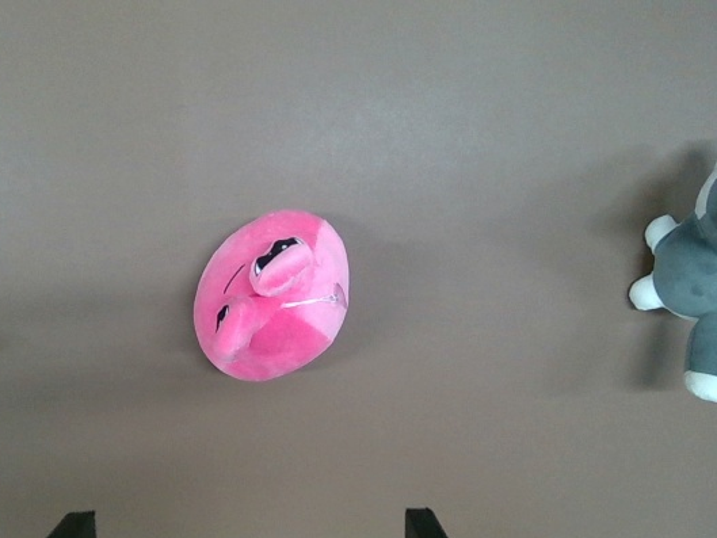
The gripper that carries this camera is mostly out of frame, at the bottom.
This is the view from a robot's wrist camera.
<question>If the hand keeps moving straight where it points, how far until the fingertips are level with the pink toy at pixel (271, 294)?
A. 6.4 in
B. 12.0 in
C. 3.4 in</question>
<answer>B</answer>
